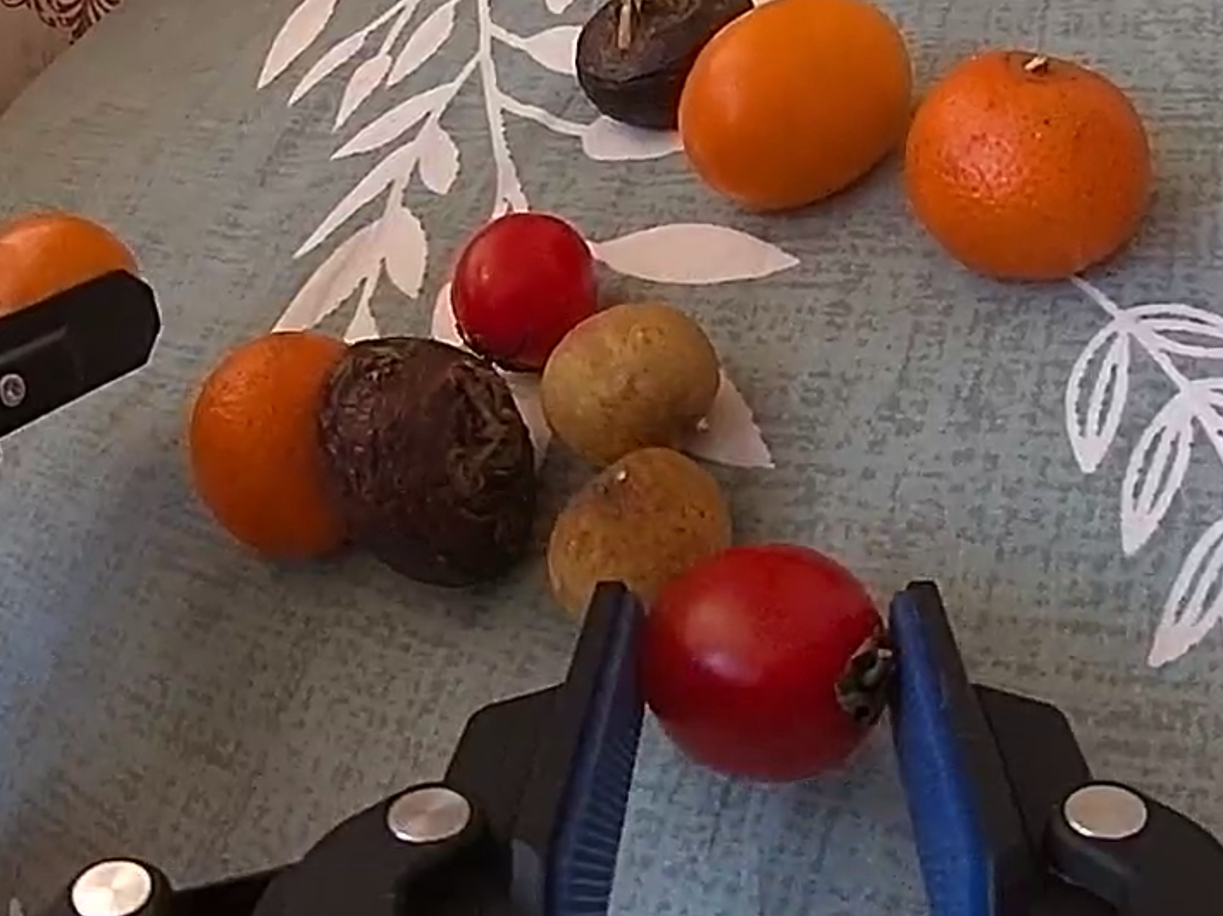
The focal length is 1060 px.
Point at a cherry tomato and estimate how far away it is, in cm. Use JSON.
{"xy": [763, 649], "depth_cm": 11.1}
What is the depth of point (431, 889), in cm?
7.0
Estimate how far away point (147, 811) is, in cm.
15.0
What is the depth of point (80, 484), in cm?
21.0
